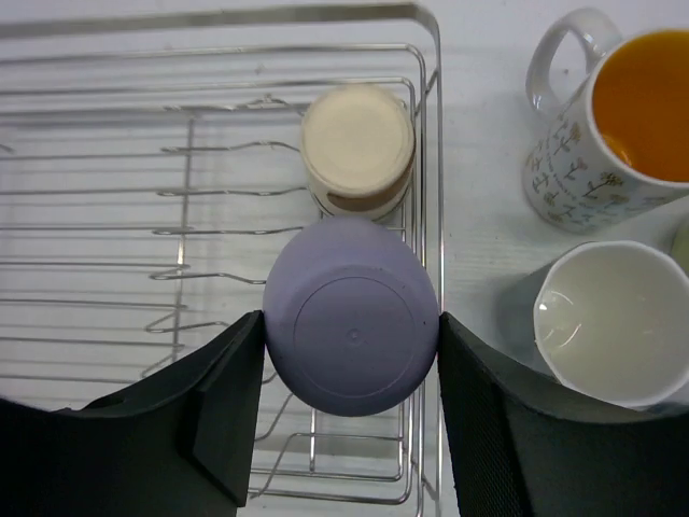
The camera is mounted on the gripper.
Which is farther from the spot the photo was taken from, the lavender cup at (x=349, y=315) or the cream cup at (x=359, y=144)? Answer: the cream cup
So is the spot at pixel (x=562, y=429) further from the camera than 0.03 meters, would you say? Answer: yes
How far is the spot at pixel (x=355, y=475) from me, looking through this camera? Answer: 0.315 meters
